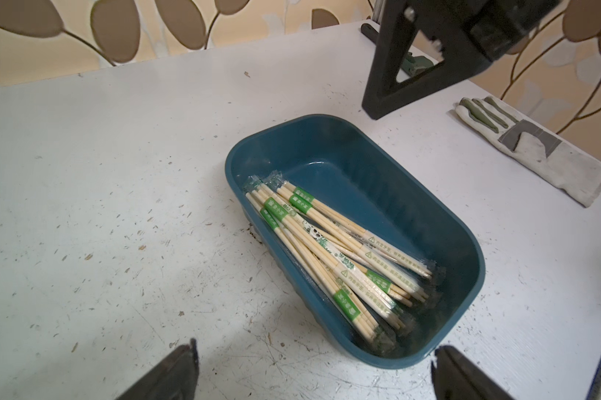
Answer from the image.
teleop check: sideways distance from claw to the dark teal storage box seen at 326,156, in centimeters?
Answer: 1.4 to the right
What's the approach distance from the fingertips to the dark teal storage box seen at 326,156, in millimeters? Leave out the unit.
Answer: 291
